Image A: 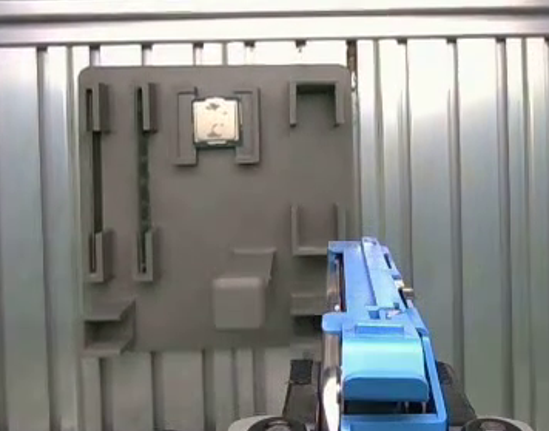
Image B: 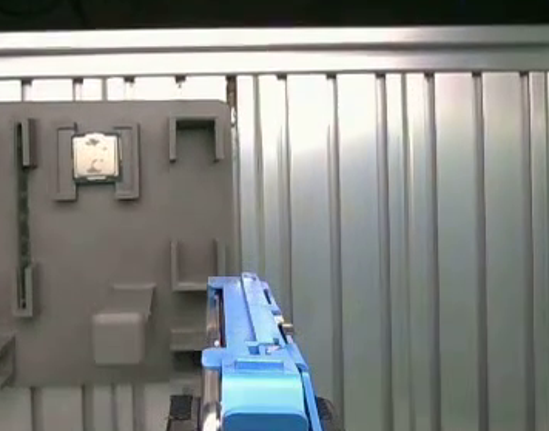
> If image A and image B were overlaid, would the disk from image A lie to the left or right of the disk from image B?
right
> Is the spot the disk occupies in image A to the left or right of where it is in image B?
right
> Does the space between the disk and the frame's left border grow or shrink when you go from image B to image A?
grow
